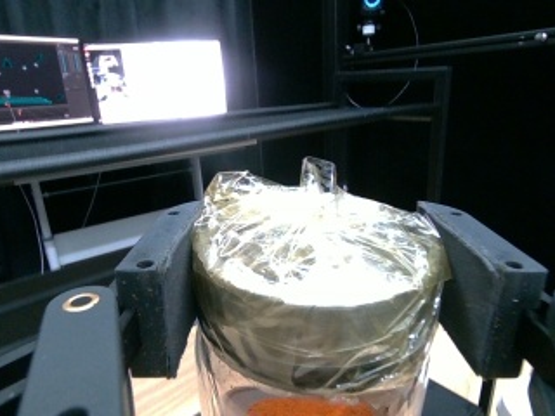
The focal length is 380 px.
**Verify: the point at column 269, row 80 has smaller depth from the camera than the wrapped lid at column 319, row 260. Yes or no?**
no

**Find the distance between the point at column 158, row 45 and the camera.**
Roughly 1.725 m from the viewpoint.

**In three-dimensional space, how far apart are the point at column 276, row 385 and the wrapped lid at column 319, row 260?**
approx 0.025 m

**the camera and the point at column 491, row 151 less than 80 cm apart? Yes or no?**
no

